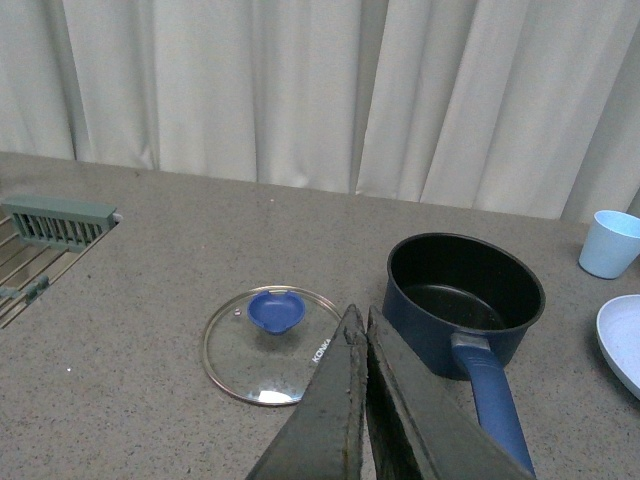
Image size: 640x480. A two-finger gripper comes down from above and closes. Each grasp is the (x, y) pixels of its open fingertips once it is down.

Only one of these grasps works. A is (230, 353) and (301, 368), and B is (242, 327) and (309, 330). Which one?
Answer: B

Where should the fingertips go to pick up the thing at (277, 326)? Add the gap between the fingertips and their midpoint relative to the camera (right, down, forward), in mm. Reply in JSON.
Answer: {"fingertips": [[238, 328], [313, 327]], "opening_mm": 81, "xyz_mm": [-47, 89, 435]}

